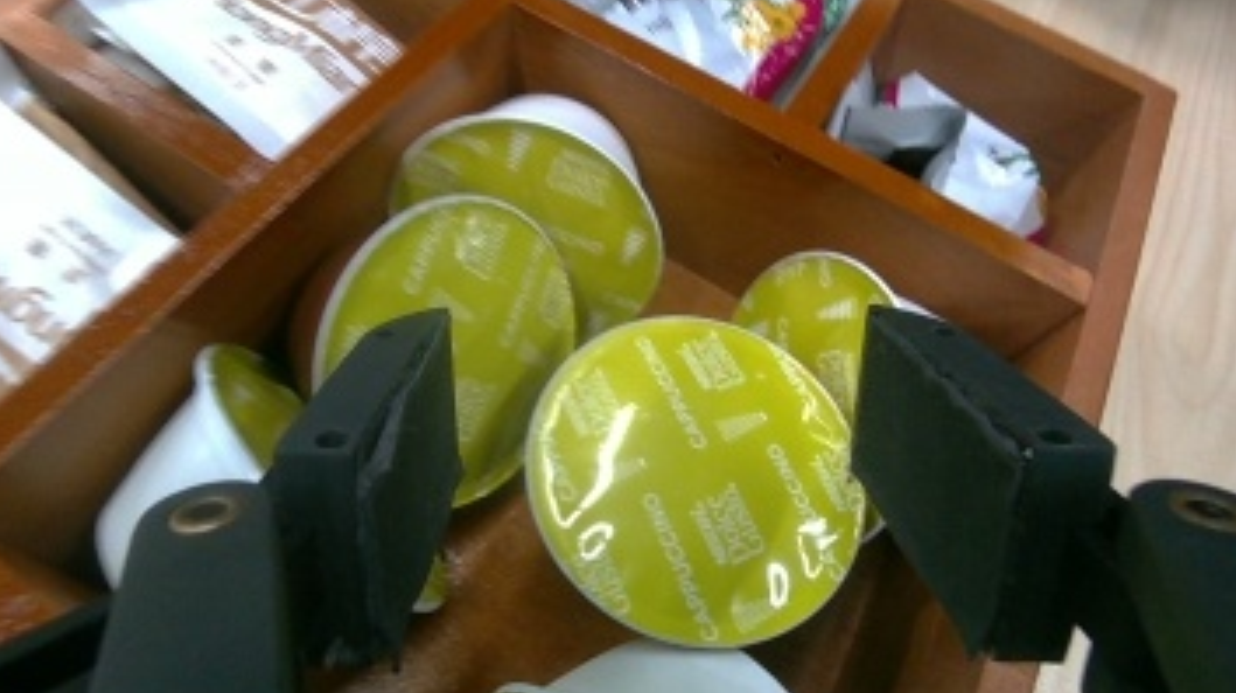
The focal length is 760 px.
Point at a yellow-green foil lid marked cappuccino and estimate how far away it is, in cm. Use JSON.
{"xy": [695, 495], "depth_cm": 11.5}
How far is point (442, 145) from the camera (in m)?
0.135
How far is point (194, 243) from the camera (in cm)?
11.2
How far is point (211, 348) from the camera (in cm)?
11.3
